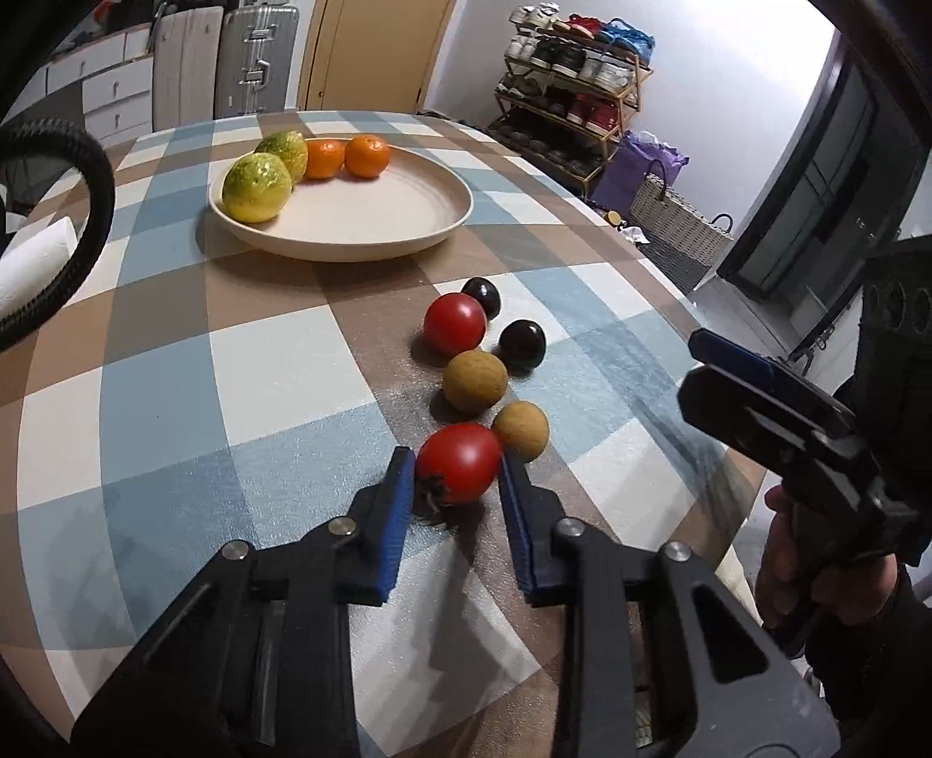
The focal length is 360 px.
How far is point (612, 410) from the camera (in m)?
0.206
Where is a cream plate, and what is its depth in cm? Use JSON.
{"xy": [348, 248], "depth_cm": 18.8}
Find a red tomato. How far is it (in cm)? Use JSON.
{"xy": [459, 462], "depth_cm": 11.9}
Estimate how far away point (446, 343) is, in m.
0.182
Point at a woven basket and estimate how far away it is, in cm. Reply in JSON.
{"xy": [675, 228], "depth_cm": 97.1}
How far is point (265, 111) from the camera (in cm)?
118.0
